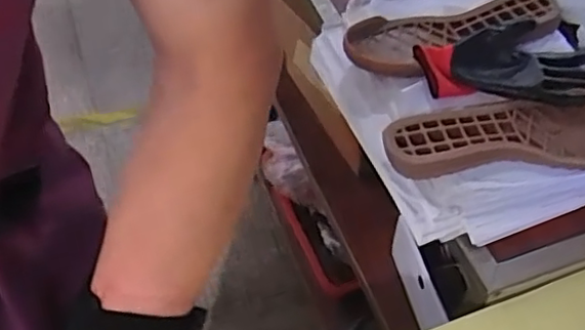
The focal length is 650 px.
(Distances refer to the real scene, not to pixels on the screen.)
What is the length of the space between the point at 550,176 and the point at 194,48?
452 mm

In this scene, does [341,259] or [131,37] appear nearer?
[131,37]

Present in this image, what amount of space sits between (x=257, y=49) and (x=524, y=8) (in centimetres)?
52.8

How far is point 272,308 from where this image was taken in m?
1.327

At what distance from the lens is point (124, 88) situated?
0.546m

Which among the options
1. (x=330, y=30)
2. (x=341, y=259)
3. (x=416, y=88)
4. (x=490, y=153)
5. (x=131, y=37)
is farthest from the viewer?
(x=341, y=259)

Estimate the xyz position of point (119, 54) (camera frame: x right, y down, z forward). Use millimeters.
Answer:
(-140, -90, 540)

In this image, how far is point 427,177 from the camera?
623 mm

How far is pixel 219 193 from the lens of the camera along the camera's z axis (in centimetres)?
37.2

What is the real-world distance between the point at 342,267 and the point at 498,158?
1.961 ft

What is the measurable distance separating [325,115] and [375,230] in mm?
231

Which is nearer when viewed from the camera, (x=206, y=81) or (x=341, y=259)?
(x=206, y=81)

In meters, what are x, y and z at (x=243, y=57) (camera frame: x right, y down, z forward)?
(-0.026, -0.058, 0.352)

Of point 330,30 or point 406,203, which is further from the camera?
point 330,30

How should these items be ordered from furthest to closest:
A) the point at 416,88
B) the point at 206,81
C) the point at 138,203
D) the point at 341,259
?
the point at 341,259, the point at 416,88, the point at 138,203, the point at 206,81

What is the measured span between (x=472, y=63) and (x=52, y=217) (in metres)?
0.495

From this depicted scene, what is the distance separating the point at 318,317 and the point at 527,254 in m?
0.707

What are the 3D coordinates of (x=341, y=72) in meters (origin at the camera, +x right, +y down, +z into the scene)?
(0.059, -0.111, 0.774)

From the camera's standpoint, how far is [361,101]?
744 millimetres

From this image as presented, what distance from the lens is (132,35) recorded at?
1.776ft

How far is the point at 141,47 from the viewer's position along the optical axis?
54.8cm

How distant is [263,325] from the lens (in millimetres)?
1320

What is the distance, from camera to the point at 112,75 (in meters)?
0.539
